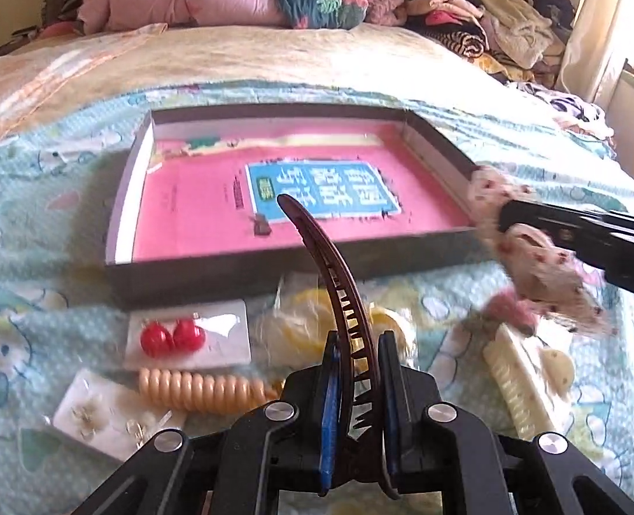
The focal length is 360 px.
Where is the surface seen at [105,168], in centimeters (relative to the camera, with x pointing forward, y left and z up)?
(30.3, 21.1, 8.6)

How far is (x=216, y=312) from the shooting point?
193 mm

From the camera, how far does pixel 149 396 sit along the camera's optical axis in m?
0.151

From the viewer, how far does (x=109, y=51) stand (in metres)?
0.724

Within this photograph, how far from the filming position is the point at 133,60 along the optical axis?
62.0cm

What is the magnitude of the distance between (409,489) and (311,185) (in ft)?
0.891

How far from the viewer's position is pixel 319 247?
0.412ft

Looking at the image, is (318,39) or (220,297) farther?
(318,39)

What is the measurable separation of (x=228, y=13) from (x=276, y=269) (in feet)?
3.828

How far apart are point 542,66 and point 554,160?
1505mm

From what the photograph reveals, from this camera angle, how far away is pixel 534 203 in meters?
0.149

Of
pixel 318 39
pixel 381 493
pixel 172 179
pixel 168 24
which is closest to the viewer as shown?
pixel 381 493

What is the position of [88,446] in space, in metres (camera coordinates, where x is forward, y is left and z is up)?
(0.131, 0.114, -0.090)

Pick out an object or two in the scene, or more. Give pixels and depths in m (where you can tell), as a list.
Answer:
- shallow box (126, 189): 0.237 m
- bed (10, 236)
- book (305, 196)
- comb (526, 382): 0.163 m
- earring card (208, 338): 0.181 m
- hair clip (328, 283)

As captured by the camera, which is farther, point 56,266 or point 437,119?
point 437,119

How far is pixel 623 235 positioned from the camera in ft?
0.322

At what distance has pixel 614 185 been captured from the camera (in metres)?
0.413

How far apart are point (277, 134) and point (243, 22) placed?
0.943m
